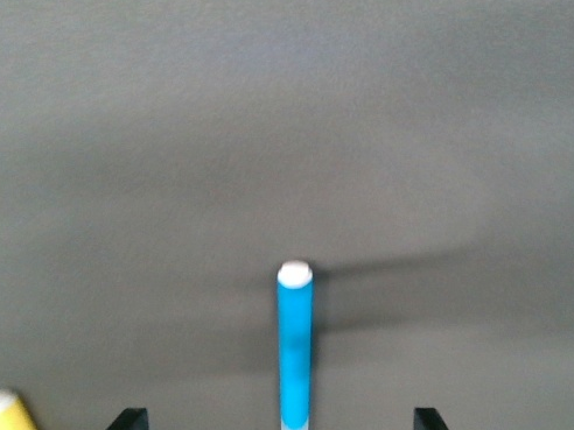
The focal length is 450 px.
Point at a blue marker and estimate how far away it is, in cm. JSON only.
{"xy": [294, 275], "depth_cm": 19.2}
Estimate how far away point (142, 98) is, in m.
0.167
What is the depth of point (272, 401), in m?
0.240
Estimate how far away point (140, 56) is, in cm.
16.0
